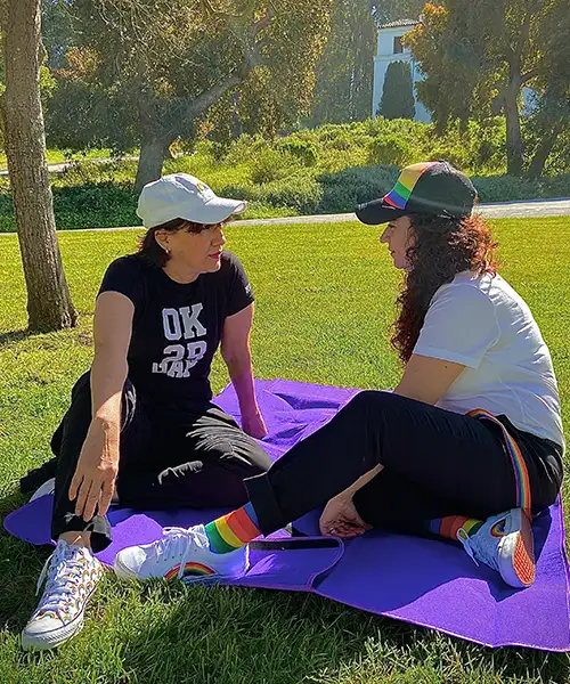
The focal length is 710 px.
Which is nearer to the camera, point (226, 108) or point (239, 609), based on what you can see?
point (239, 609)

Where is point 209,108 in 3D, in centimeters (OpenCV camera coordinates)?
(-215, -661, 2022)

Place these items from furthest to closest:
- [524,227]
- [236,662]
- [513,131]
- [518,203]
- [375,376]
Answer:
[513,131]
[518,203]
[524,227]
[375,376]
[236,662]

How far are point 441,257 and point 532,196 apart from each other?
1955 centimetres

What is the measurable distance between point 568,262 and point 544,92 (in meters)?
16.5

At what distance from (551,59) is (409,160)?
545 centimetres

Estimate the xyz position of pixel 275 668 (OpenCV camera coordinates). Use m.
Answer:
(-0.03, 0.88, 1.92)

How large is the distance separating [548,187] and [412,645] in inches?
848

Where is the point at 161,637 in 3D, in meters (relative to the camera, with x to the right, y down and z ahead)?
(-0.35, 0.84, 2.02)

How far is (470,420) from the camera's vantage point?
2229mm

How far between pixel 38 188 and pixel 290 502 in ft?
12.9

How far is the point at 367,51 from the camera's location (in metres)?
61.1

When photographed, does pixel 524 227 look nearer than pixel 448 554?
No

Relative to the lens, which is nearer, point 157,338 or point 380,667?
point 380,667

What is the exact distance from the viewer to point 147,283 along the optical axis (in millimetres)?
2646

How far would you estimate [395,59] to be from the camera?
2060 inches

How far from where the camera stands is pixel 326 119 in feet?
194

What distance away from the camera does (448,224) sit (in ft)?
7.75

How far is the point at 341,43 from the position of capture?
59.4 m

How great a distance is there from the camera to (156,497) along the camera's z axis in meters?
2.71

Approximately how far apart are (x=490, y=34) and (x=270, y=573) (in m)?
23.2

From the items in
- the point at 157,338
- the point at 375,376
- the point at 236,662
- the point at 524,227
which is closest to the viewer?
the point at 236,662

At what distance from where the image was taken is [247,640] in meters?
2.03
